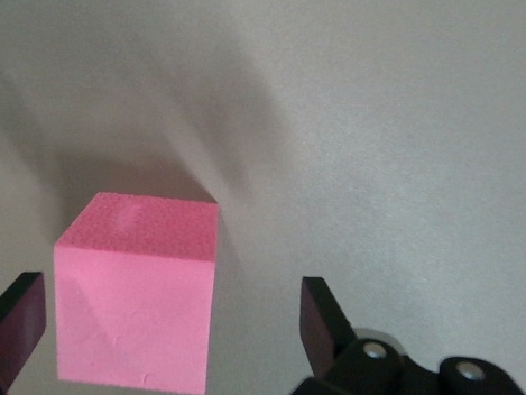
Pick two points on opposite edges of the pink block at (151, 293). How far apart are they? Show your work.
True size ≈ 5.8 cm
Edges: (55, 286), (211, 298)
Size in pixels = √((211 − 55)² + (298 − 286)²) = 156 px
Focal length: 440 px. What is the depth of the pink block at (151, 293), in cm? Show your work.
Distance = focal length × true size / size in pixels = 440 × 5.8 / 156 = 16.4 cm
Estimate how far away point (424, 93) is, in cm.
19.5
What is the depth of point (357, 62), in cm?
19.4
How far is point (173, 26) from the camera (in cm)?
19.6
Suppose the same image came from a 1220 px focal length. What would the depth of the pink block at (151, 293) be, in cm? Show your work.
Distance = focal length × true size / size in pixels = 1220 × 5.8 / 156 = 45.4 cm
